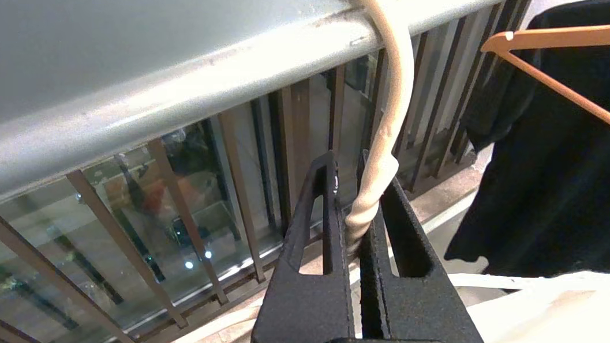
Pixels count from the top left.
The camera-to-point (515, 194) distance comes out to 76.8 cm.
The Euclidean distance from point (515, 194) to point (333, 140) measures 41.9 cm.
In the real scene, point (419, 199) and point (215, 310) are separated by 80.1 cm, point to point.
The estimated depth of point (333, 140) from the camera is 92.2 cm.
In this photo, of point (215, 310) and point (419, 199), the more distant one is point (419, 199).
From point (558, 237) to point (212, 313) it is 91.5 cm.
